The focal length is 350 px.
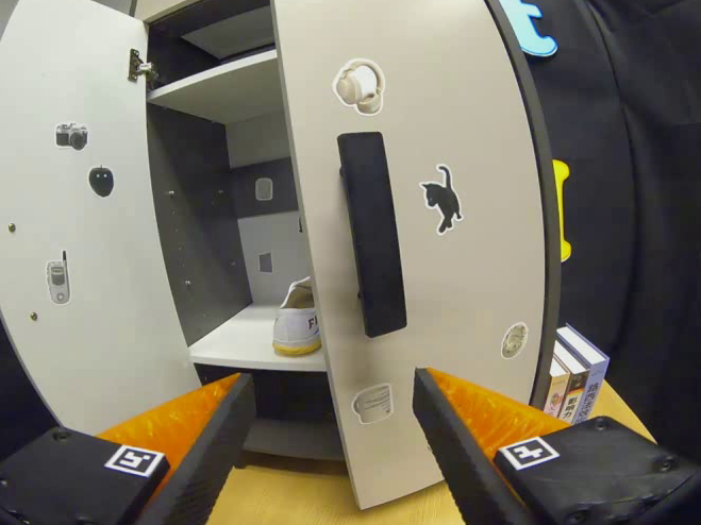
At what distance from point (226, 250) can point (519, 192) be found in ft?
1.719

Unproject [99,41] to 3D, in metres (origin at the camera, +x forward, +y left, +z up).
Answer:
(0.259, 0.326, 0.316)

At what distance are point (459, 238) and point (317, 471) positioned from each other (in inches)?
22.23

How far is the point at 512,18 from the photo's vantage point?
0.672 m

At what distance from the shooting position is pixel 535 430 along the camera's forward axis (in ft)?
0.273

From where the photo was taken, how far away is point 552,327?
0.353m

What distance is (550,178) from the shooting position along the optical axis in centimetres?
31.5

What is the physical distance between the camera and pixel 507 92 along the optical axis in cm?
29.0

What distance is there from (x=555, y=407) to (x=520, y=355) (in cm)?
21.9

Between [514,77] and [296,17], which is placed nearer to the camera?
[296,17]

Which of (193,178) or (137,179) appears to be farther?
(193,178)

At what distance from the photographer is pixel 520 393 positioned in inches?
14.69

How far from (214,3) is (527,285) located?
62.1 cm

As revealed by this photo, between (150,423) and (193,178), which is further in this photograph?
(193,178)

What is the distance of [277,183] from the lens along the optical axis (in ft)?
2.187

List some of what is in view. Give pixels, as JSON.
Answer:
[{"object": "black handle", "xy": [371, 248]}]

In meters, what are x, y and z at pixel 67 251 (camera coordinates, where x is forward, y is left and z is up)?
(0.263, 0.290, 0.002)

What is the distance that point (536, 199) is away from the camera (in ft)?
1.049
